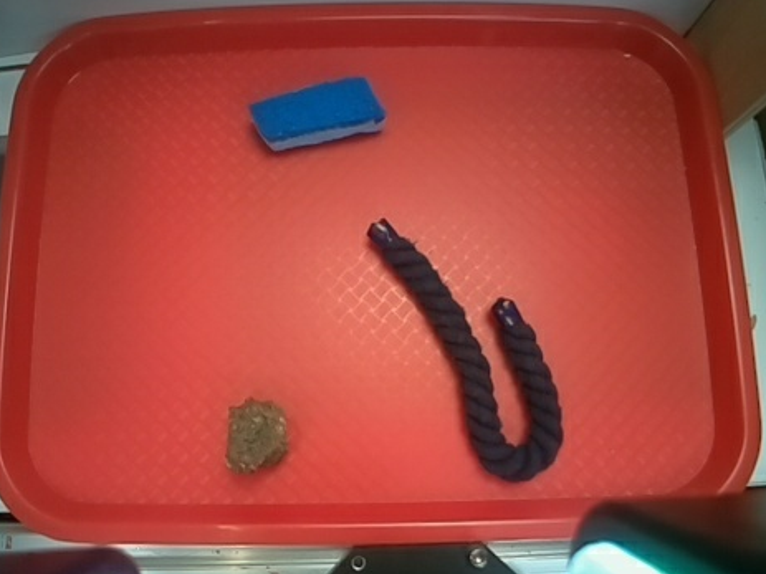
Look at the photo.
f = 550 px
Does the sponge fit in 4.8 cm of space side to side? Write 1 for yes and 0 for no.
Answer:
1
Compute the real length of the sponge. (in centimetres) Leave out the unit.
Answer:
7.2
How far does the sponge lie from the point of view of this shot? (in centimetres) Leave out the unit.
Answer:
30.6
